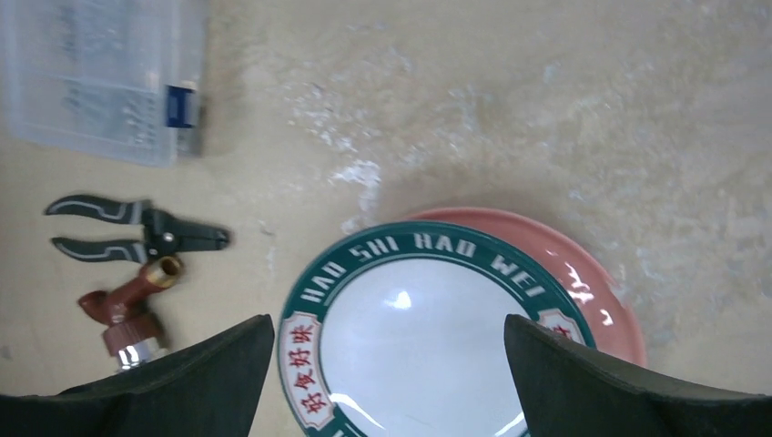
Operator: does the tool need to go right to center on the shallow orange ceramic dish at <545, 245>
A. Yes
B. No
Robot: A.
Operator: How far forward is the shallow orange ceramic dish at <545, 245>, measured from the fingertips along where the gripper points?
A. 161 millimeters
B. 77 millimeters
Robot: B.
